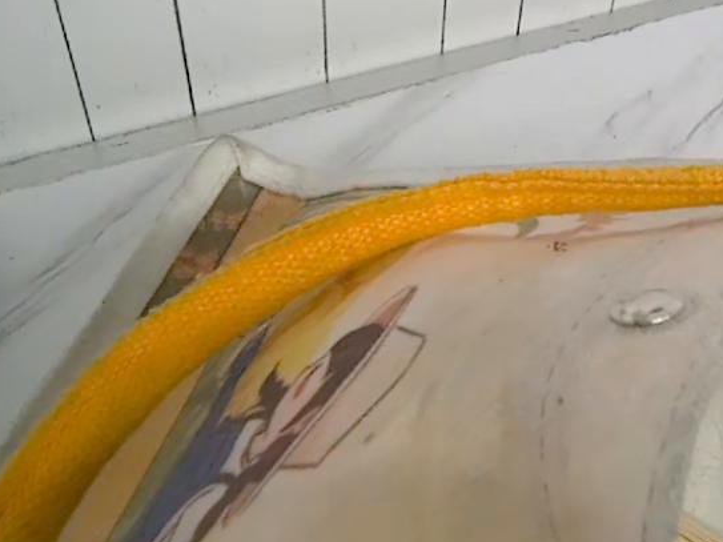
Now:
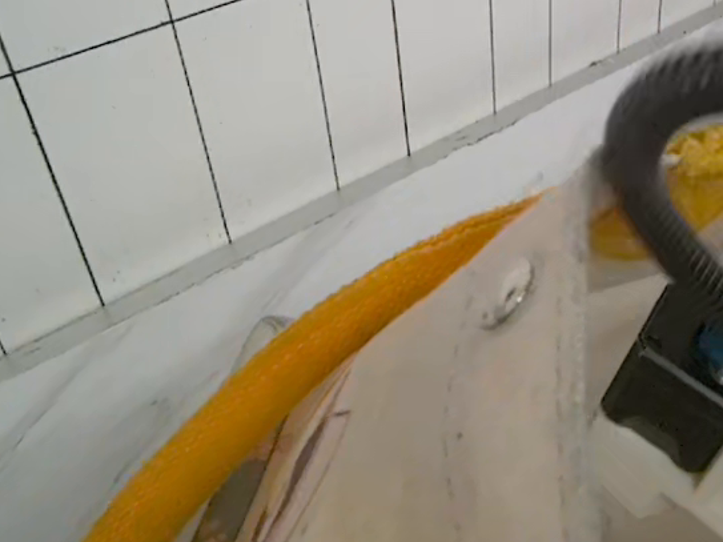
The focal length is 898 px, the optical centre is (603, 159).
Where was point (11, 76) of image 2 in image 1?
out of view
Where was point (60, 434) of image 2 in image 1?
[136, 240]
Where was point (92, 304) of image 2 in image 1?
[184, 111]
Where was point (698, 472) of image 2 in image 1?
moved
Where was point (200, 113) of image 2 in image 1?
out of view
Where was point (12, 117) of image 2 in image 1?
out of view
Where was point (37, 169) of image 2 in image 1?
out of view
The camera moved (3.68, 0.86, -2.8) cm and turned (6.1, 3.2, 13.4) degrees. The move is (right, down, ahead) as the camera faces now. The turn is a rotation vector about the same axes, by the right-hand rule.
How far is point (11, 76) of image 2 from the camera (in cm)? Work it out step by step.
Same point in image 1: out of view, so can't triangulate
Estimated depth ≈ 42.9 cm
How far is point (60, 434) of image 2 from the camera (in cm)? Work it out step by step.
Same point in image 1: (136, 240)
Lens distortion: small, but non-square pixels can throw off triangulation
Estimated depth ≈ 43.1 cm
